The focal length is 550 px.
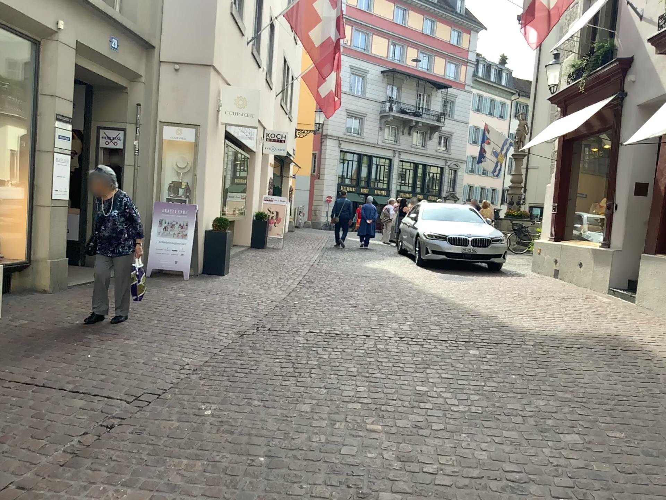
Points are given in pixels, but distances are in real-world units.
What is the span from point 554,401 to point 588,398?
0.26 m

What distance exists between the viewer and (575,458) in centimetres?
287

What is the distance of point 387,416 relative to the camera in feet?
11.1

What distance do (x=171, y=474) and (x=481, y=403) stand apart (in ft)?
6.59

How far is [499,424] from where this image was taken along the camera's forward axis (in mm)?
3283

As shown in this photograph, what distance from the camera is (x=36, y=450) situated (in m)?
2.79

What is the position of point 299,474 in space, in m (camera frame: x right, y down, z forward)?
(-0.14, 1.06, 2.63)

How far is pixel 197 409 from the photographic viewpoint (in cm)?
341

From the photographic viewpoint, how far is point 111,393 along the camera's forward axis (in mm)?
3605

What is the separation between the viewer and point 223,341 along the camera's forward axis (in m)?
5.00

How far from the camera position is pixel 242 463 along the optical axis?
8.95ft

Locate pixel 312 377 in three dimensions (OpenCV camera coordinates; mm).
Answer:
(-114, 939, 4082)

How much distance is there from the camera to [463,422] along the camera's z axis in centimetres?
331

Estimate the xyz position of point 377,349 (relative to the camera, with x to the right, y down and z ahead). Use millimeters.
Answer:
(440, 875, 4910)
